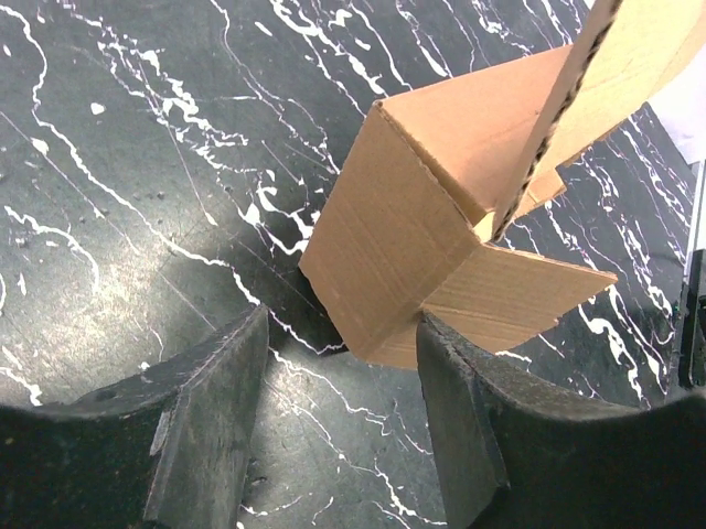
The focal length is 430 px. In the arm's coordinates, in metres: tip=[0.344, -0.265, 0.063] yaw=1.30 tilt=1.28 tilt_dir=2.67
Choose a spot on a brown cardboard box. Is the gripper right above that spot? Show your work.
Brown cardboard box: at (398, 247)
Spot straight below the gripper: (278, 342)
Error right in the image ~ 0.008 m
Error up in the image ~ 0.022 m
Image right, in the arm's axes = (cos(yaw), sin(yaw)) = (cos(1.30), sin(1.30)) = (0.267, 0.964)
Image up, in the arm's axes = (-sin(yaw), cos(yaw)) = (-0.964, 0.267)
Move = error right * image right + error up * image up = 0.008 * (0.267, 0.964) + 0.022 * (-0.964, 0.267) = (-0.019, 0.014) m
New position = tip + move = (0.344, -0.265) + (-0.019, 0.014) = (0.325, -0.251) m
Length of the move = sqrt((-0.019)**2 + 0.014**2) = 0.024 m
Lined up (within 0.02 m)? 0.024 >= 0.02, so no
